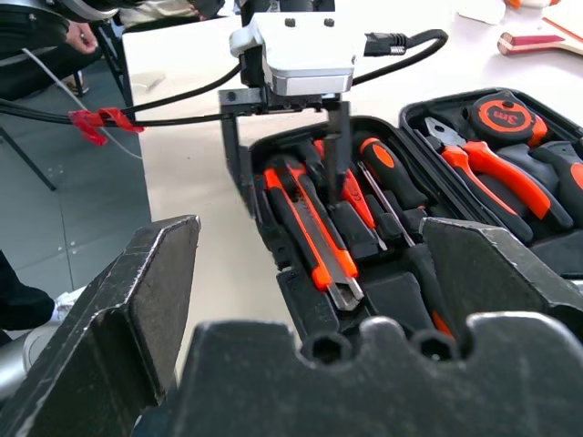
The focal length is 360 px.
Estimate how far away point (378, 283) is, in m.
0.227
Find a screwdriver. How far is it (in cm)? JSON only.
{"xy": [379, 158], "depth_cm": 29.4}
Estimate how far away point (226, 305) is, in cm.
23.6
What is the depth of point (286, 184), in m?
0.282
